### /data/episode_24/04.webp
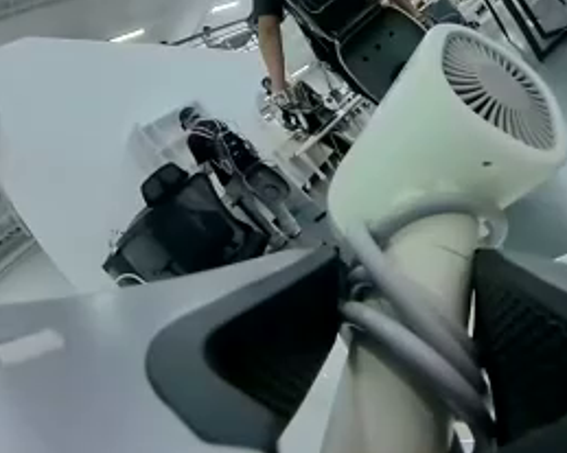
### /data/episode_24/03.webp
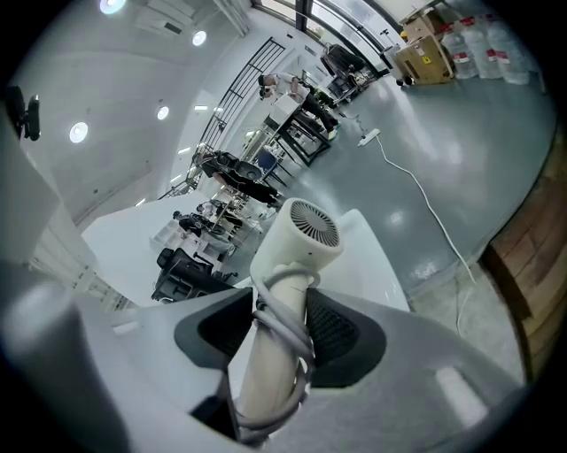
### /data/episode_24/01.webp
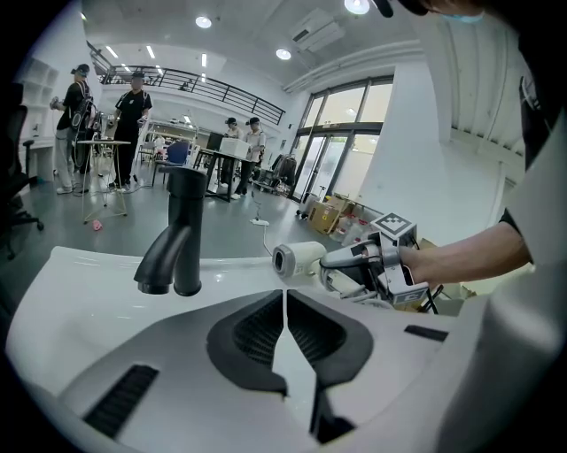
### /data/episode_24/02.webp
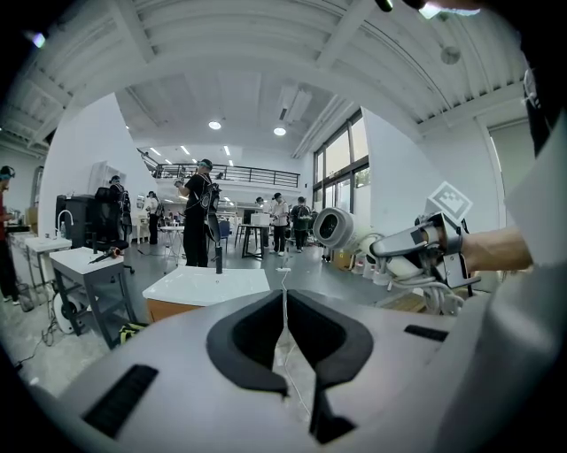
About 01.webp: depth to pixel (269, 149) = 17 feet
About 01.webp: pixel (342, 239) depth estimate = 7 feet
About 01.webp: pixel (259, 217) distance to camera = 6 feet
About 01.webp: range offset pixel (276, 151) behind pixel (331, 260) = 15 feet
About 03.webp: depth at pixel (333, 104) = 10 feet
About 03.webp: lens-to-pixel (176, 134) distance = 15 feet
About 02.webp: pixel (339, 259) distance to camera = 8 feet
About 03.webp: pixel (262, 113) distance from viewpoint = 15 feet
